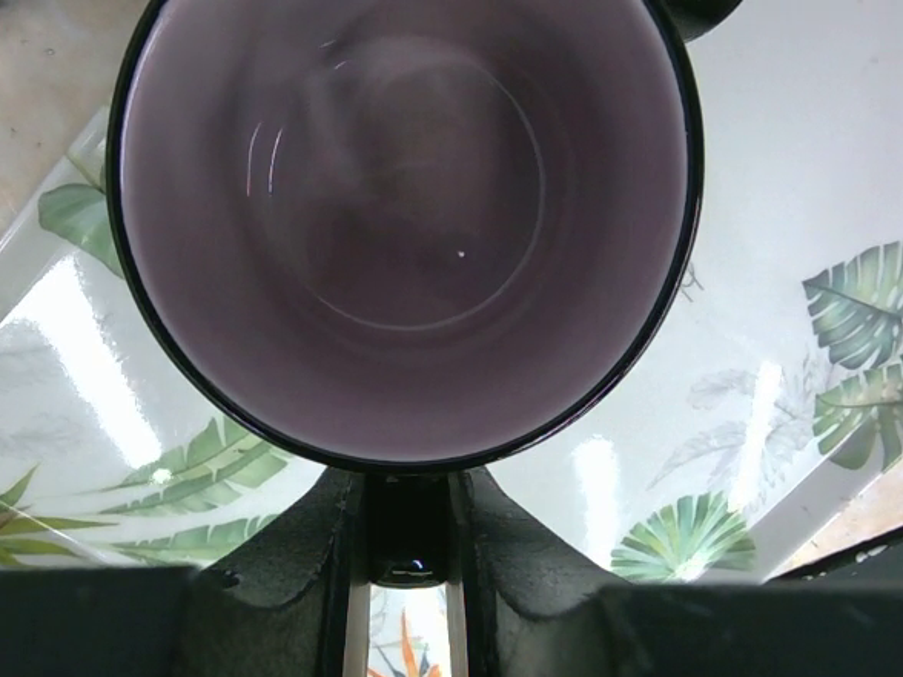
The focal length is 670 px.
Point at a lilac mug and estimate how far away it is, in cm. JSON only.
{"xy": [406, 169], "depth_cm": 12.8}
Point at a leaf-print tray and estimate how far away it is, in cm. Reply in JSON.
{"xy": [862, 300], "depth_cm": 25.9}
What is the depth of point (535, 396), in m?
0.11
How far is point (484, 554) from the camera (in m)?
0.08
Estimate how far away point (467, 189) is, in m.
0.13
